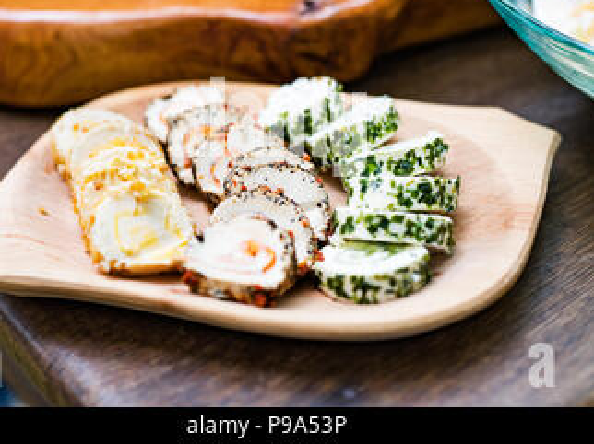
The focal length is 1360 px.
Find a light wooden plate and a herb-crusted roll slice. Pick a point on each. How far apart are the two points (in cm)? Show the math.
Light wooden plate: at (458, 282), depth ≈ 54.2 cm
Herb-crusted roll slice: at (395, 227), depth ≈ 55.4 cm
Gap in the image plane ≈ 3.2 cm
Depth gap = 55.4 − 54.2 = 1.2 cm
Distance = √(gap in the image plane² + depth gap²) = √(3.2² + 1.2²) = 3.4 cm
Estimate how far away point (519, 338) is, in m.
0.541
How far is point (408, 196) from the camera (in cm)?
57.2
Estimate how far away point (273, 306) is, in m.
0.542
